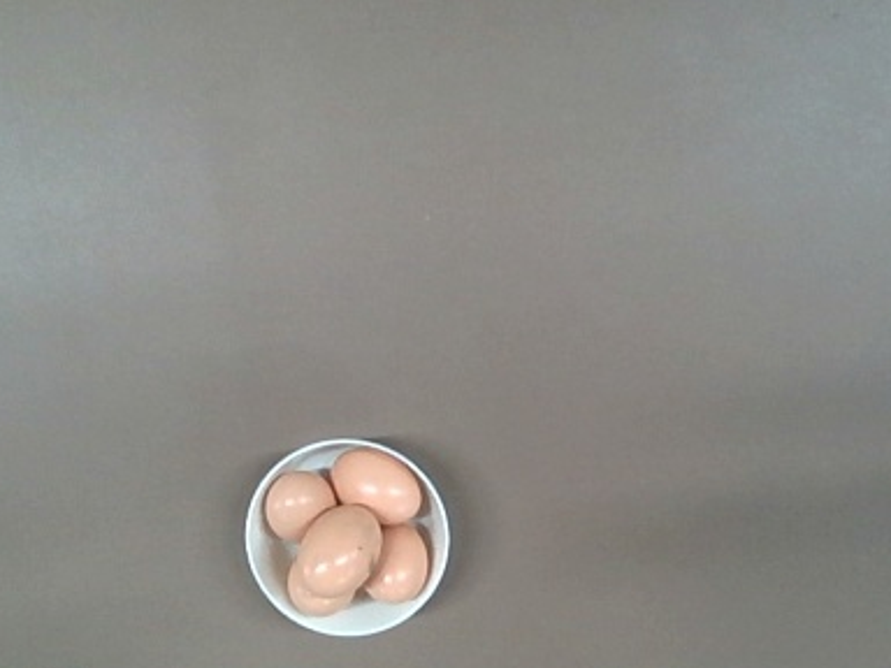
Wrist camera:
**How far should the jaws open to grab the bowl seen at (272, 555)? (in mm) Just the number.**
120

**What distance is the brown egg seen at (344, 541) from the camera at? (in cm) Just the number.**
49.8

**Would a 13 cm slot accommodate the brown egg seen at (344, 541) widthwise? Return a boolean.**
true

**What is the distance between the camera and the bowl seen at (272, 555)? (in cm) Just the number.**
54.3

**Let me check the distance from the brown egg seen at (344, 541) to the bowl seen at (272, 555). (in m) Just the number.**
0.067

